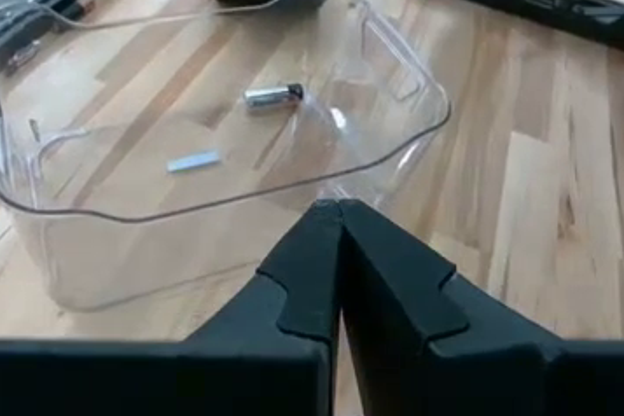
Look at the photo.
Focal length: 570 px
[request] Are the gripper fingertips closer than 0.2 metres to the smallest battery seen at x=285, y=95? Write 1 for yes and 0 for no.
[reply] 0
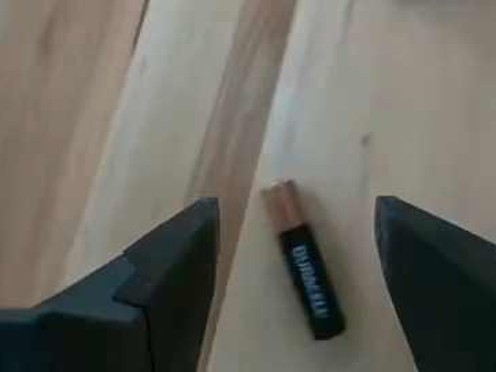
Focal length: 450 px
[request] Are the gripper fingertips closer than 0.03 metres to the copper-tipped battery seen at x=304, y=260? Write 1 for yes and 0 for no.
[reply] 1
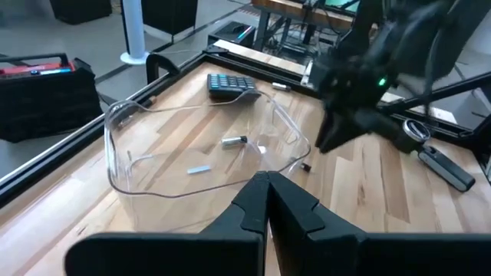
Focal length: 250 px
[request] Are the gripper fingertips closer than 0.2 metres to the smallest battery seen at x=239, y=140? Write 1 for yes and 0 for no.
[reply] 0
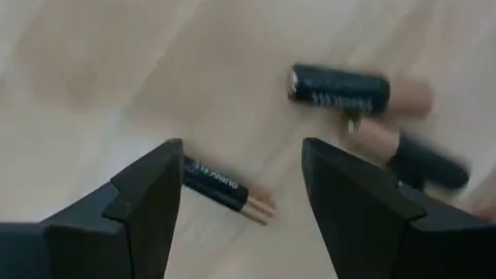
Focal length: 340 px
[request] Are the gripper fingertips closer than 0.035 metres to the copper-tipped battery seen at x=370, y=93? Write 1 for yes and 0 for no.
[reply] 0
